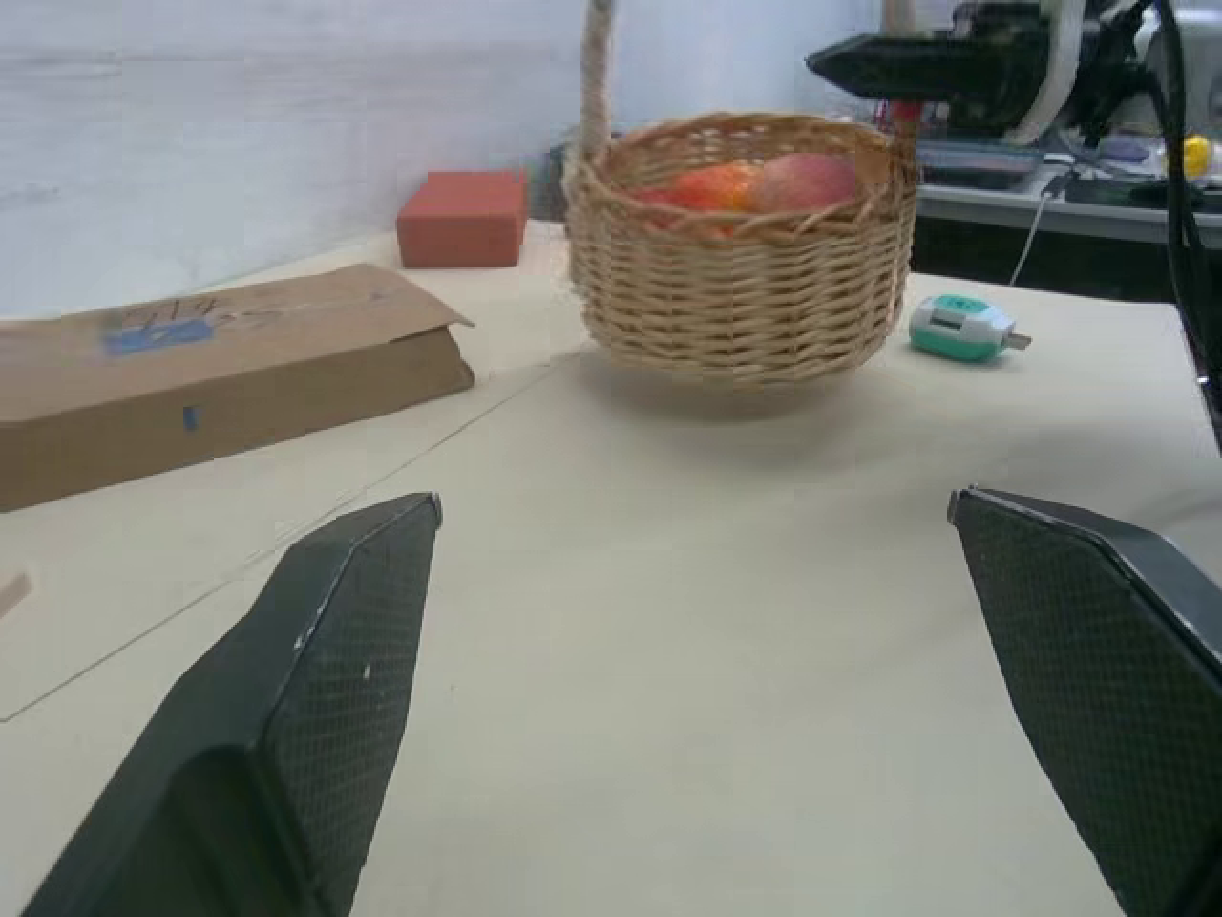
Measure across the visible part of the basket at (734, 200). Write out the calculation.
Actual span ~ 19.3 cm
Opposite edges: (563, 178), (913, 224)
Span in the image = sqrt((913 - 563)**2 + (224 - 178)**2) = 353 px
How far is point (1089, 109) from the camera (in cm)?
31.5
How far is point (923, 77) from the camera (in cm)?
32.7
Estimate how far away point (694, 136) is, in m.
0.49
